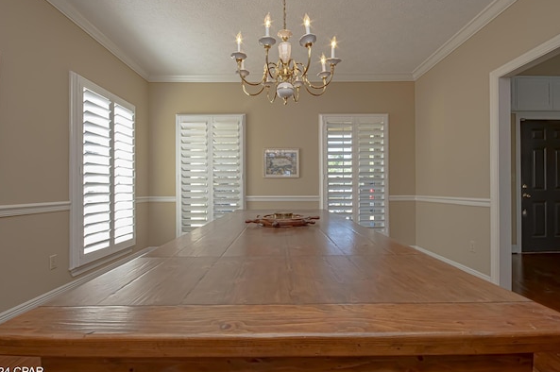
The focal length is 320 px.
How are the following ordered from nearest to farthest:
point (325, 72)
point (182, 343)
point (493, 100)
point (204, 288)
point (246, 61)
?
point (182, 343) < point (204, 288) < point (325, 72) < point (493, 100) < point (246, 61)

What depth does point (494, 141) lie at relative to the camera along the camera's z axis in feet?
10.2

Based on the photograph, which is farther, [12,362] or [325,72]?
[325,72]

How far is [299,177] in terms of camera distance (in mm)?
4879

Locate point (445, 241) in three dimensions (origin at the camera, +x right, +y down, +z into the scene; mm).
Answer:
(2086, 698, 4088)

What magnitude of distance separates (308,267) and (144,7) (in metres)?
3.06

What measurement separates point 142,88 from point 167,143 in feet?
2.76

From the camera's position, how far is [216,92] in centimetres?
485

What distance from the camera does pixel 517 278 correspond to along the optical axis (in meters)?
3.55

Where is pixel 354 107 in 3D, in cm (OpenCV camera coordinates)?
(112, -118, 487)

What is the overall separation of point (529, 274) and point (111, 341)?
4480 millimetres

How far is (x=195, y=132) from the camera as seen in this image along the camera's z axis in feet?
15.8

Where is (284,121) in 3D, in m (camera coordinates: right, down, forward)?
(0.07, -0.97, 4.86)

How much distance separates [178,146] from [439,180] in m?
3.68

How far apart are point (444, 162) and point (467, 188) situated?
0.63 m

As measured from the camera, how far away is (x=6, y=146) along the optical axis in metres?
2.32

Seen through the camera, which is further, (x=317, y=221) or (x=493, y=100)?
(x=493, y=100)

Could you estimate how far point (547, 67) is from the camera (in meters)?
4.57

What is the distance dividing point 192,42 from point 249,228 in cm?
280

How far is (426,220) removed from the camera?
4.59m

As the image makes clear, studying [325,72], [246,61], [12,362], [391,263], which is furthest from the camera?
[246,61]

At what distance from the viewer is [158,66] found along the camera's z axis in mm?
4487

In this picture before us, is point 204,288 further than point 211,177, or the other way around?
point 211,177
